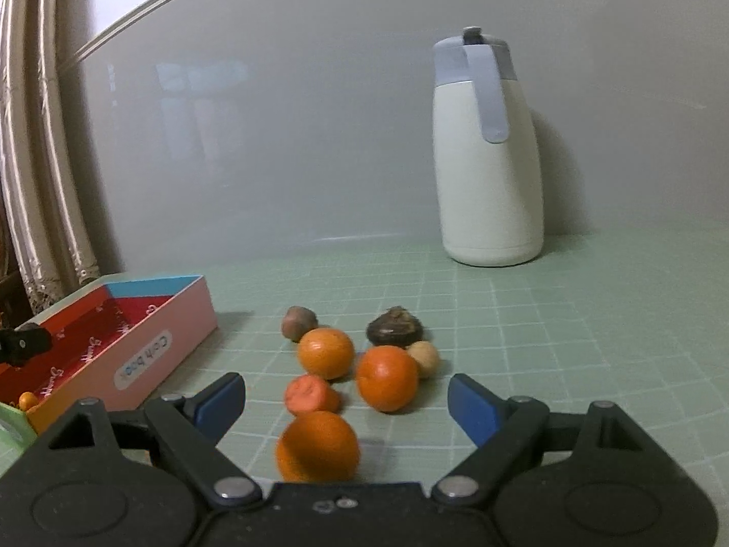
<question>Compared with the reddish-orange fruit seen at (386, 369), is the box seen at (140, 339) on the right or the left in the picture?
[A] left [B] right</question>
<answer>A</answer>
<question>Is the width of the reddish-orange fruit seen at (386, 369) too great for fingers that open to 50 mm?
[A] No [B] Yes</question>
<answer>A</answer>
